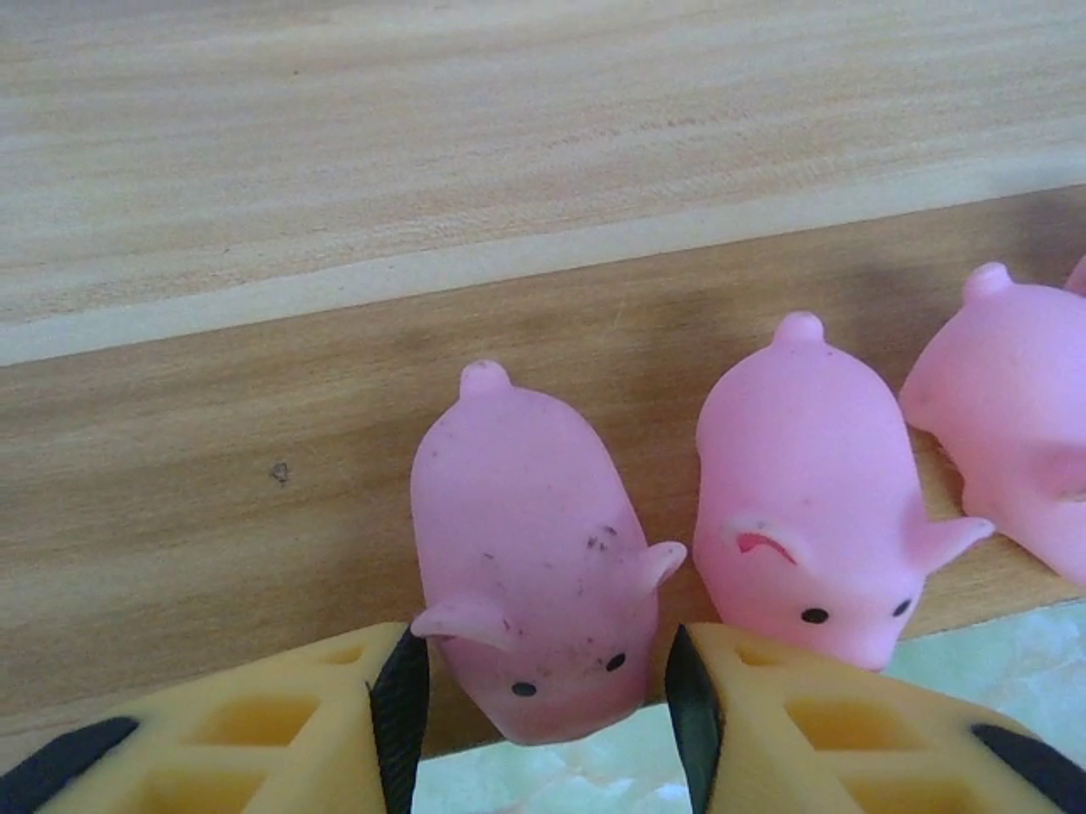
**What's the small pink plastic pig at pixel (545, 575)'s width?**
It's about 3.0 centimetres across.

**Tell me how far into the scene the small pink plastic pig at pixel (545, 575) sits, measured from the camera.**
Estimated at 7.7 centimetres.

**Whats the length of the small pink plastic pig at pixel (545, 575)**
About 4.4 centimetres, I think.

